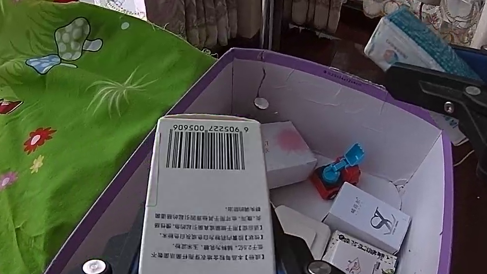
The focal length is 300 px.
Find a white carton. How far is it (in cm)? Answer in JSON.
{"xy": [210, 209], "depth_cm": 9.1}
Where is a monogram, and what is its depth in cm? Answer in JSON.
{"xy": [369, 221], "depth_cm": 25.2}
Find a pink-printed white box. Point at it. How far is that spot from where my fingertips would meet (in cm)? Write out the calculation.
Where the fingertips would meet: at (204, 210), depth ≈ 13.1 cm
Pink-printed white box: at (285, 152), depth ≈ 30.6 cm
Forward = object depth - fingertip depth = 30.6 - 13.1 = 17.5 cm
Right of the fingertips ≈ 8.4 cm
Down from the fingertips ≈ -1.3 cm
Total distance = √(forward² + right² + down²) = √(17.5² + 8.4² + (-1.3)²) = 19.5 cm
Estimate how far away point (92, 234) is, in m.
0.20
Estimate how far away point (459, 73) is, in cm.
9.9
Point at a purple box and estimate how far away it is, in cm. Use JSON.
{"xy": [426, 178], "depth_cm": 24.0}
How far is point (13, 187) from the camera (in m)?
0.22
